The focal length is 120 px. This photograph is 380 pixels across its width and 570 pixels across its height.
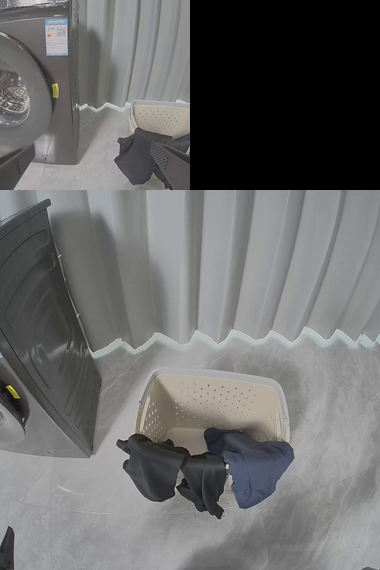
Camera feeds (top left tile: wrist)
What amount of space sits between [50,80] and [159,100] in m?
1.141

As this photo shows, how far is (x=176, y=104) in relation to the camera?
624 millimetres

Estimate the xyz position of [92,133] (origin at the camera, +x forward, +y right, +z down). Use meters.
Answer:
(0.894, -0.015, 0.277)

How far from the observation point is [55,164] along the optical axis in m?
0.643

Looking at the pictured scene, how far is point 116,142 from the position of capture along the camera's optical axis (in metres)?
0.823

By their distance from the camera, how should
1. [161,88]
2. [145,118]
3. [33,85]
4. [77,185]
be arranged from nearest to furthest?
1. [33,85]
2. [77,185]
3. [145,118]
4. [161,88]

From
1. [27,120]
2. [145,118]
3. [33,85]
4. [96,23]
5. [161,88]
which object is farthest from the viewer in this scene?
[161,88]

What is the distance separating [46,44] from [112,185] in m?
0.693

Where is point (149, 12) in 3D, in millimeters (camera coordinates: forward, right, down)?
(782, 423, -623)

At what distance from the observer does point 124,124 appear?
0.980 metres

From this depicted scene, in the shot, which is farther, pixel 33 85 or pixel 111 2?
pixel 111 2

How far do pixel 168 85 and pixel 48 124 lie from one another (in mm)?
1174

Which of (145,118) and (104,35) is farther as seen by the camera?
(104,35)

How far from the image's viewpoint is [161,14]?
0.837 metres

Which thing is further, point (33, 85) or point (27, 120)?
point (27, 120)

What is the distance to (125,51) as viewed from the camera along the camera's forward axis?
0.919 metres

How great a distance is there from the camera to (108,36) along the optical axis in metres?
0.869

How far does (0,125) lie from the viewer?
468mm

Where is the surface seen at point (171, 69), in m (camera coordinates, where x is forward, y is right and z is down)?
(1.081, 0.738, -0.231)

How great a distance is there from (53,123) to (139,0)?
991 millimetres

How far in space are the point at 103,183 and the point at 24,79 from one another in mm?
608

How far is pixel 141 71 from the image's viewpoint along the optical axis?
102.0cm

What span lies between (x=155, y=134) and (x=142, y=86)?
70.8 cm
